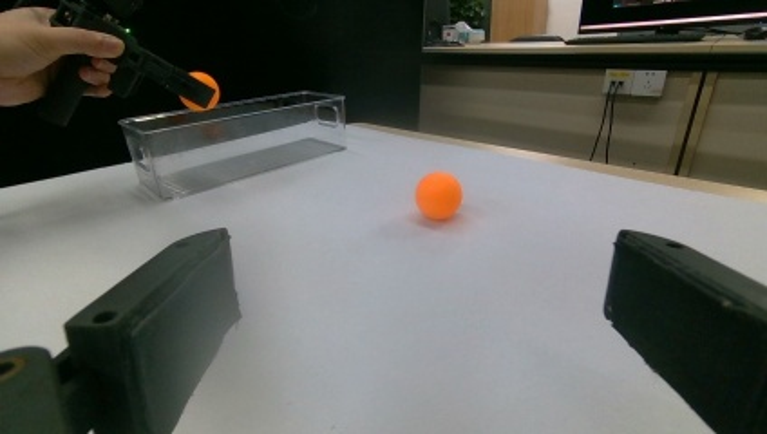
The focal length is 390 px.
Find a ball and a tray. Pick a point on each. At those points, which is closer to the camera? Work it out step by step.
Ball: at (438, 198), depth ~ 31.7 cm
Tray: at (236, 147), depth ~ 43.7 cm
Compare the depths: 31.7 < 43.7
Closer: ball
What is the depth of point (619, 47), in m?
1.27
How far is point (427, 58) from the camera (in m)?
1.87
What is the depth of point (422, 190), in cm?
32.3
